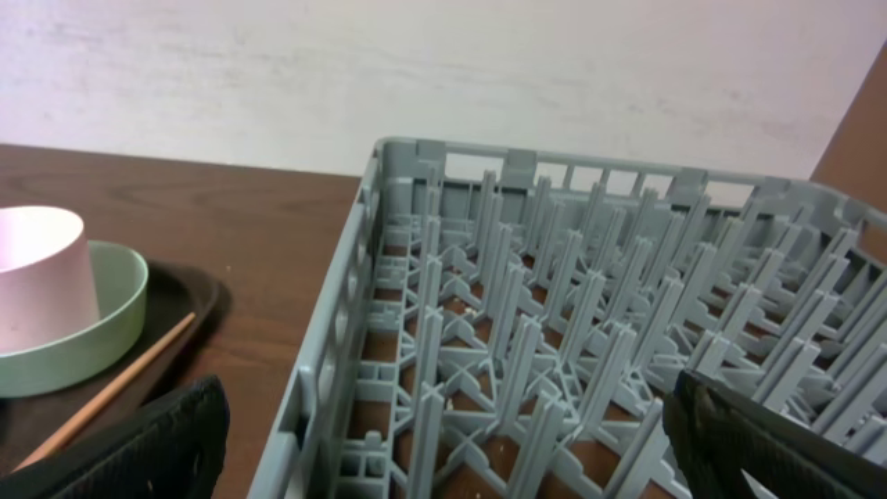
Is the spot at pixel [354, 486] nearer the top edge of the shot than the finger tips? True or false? False
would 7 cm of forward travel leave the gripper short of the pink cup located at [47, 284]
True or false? True
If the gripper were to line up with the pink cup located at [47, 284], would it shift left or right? Left
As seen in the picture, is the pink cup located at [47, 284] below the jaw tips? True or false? False
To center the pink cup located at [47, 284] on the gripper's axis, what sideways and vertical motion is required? 21.8 cm to the left, then 5.0 cm down
